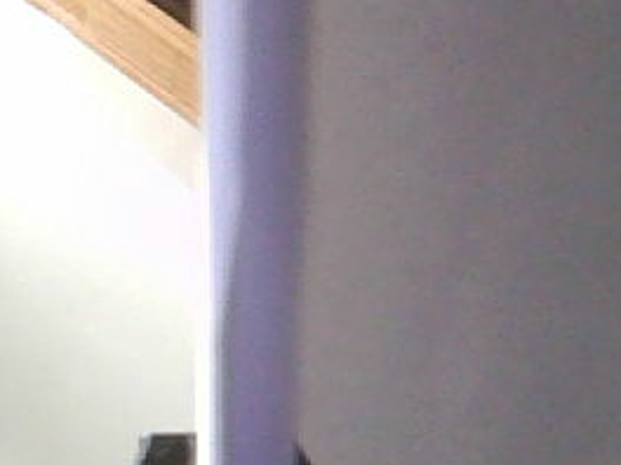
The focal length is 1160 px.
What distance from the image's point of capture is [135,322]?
1163 millimetres

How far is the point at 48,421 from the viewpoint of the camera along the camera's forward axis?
1.43m

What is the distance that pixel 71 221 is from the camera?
114.7 cm

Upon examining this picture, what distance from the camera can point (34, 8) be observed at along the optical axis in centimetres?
101.4

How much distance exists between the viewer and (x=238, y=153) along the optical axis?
72 mm

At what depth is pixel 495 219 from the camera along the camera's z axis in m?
0.59

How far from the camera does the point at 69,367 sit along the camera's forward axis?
1.32m

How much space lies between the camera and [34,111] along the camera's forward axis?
1.09 meters

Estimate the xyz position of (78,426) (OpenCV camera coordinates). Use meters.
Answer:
(-0.276, 0.232, 1.379)

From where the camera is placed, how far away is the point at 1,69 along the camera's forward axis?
109.2 centimetres

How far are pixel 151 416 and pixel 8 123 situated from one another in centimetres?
34.9

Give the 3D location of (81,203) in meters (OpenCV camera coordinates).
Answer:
(-0.222, -0.028, 1.116)

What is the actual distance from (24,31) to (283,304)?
1.01m

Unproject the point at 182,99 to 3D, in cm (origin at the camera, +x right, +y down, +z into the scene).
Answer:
(-10.2, -10.6, 92.4)
